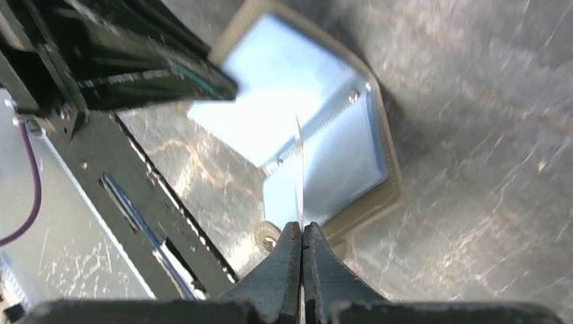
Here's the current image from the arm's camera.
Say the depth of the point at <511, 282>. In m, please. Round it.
0.19 m
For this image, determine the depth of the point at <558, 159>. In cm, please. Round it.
17 cm
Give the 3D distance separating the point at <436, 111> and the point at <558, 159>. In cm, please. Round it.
6 cm
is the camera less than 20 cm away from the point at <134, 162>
no
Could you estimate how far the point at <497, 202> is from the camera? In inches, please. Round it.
7 in
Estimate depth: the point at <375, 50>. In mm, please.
212 mm
